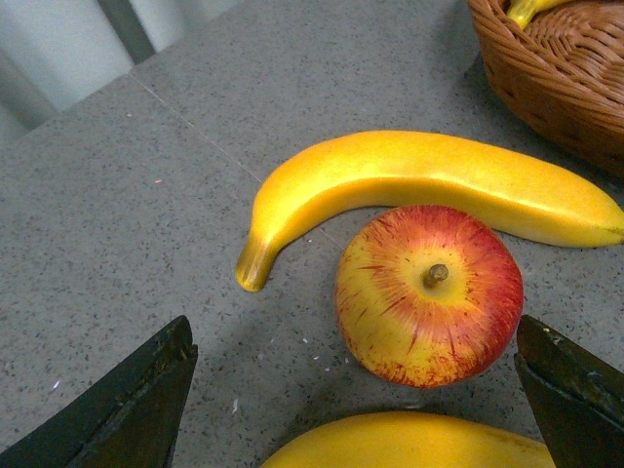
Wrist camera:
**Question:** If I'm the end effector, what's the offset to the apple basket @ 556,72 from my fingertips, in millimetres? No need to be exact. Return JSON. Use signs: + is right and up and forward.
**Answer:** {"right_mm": 106, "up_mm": 47, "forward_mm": 118}

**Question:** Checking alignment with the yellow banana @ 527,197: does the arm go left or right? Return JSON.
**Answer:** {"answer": "right"}

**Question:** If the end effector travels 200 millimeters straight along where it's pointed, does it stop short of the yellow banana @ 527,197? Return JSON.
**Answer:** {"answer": false}

